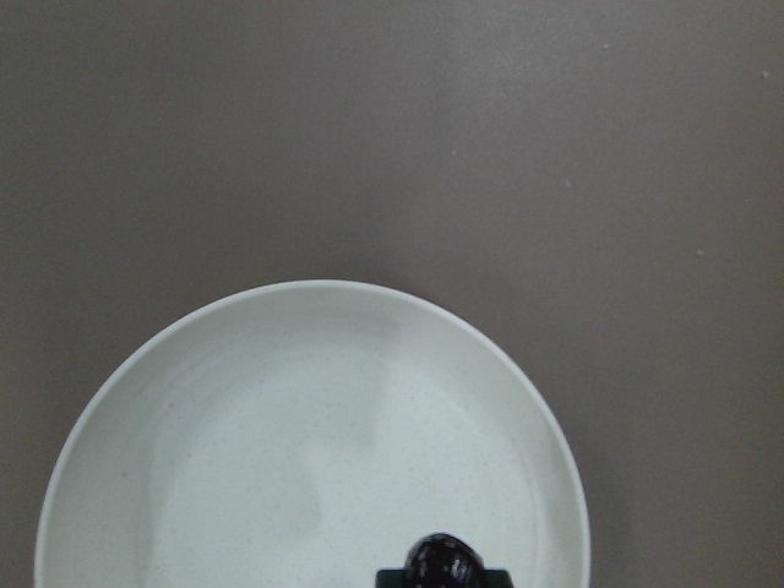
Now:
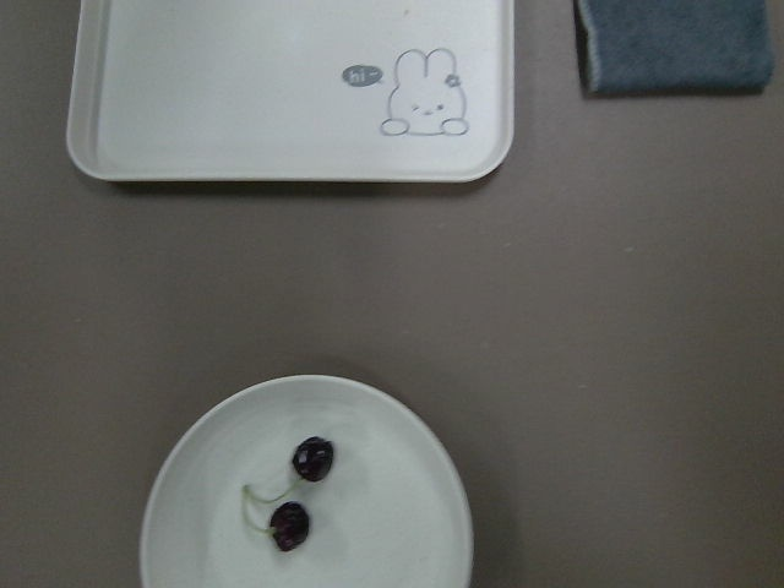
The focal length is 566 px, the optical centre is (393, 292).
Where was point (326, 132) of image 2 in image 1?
out of view
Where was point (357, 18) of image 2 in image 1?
out of view
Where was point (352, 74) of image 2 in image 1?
out of view
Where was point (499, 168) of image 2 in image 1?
out of view
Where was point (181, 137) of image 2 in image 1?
out of view
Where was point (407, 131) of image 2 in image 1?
out of view
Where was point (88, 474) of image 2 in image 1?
out of view
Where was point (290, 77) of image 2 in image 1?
out of view
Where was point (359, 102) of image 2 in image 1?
out of view
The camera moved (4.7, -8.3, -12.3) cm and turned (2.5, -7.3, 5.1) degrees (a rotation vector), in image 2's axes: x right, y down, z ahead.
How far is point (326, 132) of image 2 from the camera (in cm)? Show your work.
In image 1: out of view, so can't triangulate
Depth ≈ 39.1 cm
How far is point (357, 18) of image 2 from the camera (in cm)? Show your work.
In image 1: out of view, so can't triangulate
Depth ≈ 40.1 cm
